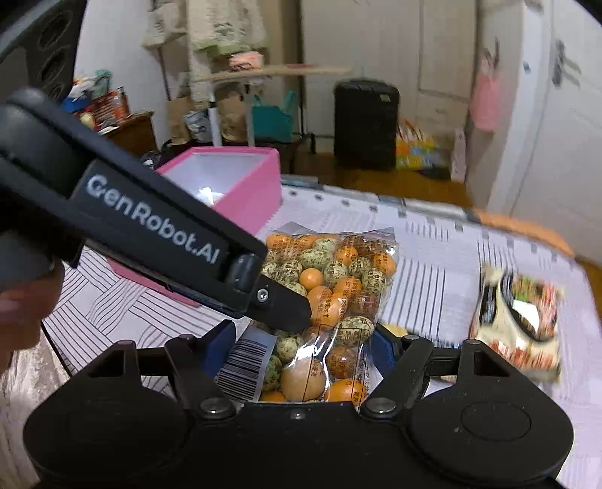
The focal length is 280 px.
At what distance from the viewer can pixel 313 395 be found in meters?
0.111

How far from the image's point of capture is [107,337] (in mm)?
314

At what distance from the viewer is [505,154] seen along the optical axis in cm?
91.4

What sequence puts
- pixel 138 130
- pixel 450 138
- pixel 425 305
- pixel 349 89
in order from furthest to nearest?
pixel 450 138 → pixel 349 89 → pixel 138 130 → pixel 425 305

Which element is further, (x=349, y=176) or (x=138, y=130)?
(x=349, y=176)

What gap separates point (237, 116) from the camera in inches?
56.11

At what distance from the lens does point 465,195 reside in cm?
138.9

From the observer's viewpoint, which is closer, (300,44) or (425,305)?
(425,305)

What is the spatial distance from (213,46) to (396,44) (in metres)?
1.016

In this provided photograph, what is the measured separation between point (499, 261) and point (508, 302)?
13.9 cm

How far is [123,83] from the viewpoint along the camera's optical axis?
120.0cm

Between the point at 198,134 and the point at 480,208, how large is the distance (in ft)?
5.599

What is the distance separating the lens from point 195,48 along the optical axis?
102.6cm

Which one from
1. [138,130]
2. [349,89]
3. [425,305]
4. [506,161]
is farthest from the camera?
[349,89]

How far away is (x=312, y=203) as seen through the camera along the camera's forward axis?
533 mm

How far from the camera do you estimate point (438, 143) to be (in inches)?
59.96

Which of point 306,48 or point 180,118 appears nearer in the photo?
point 306,48

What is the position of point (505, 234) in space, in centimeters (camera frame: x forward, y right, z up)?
(42.7, 40.0, 5.4)

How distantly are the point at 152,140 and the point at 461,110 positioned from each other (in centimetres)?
181.0

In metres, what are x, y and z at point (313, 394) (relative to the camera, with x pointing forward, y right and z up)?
(0.111, 0.007, -0.057)

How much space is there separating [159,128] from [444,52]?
191.3 cm

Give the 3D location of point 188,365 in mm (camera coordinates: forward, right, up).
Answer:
(73, -31, -30)

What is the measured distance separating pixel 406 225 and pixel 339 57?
1.416 metres
